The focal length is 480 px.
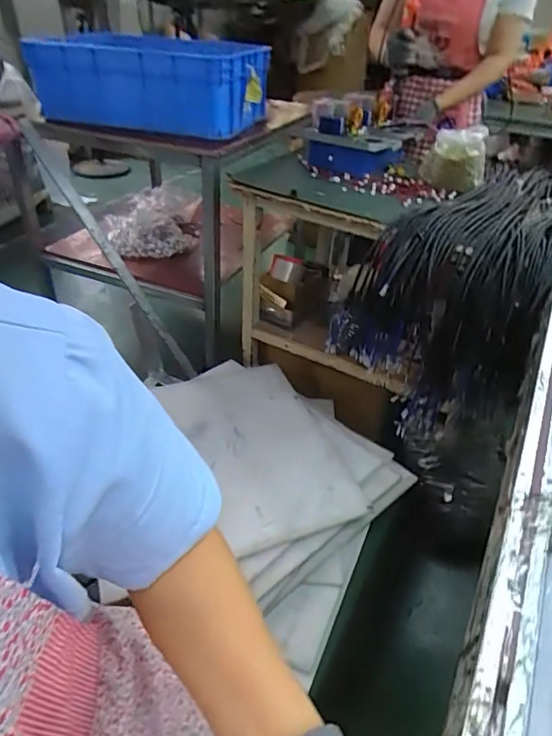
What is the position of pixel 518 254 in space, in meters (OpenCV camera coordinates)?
(0.514, -0.239, 1.016)

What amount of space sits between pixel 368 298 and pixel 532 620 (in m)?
0.947

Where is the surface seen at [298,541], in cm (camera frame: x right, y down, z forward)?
(5.0, 38.0, 105.7)

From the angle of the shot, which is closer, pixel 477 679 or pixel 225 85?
pixel 477 679

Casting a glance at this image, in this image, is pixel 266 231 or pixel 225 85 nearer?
pixel 225 85

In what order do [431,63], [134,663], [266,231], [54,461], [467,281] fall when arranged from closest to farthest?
[54,461] → [134,663] → [467,281] → [431,63] → [266,231]

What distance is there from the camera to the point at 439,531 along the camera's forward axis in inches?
50.11

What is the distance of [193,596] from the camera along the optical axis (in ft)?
1.074

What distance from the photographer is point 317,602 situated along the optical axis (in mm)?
1013

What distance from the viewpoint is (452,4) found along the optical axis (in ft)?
4.138

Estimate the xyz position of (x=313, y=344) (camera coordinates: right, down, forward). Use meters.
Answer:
(0.114, -0.072, 1.462)

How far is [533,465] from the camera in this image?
535 mm

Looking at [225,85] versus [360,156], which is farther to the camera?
[360,156]

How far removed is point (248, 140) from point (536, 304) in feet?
2.916

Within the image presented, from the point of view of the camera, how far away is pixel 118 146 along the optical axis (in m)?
1.310

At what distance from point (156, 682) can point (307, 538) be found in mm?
672

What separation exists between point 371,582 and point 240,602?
106.9 centimetres

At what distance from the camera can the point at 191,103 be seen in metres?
1.183

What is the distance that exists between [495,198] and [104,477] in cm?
120.2

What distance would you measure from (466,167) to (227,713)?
133.1 centimetres

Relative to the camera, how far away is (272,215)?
2113 millimetres

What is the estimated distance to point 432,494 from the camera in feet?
4.315

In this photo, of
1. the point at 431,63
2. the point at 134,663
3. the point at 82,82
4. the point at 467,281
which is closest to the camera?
the point at 134,663
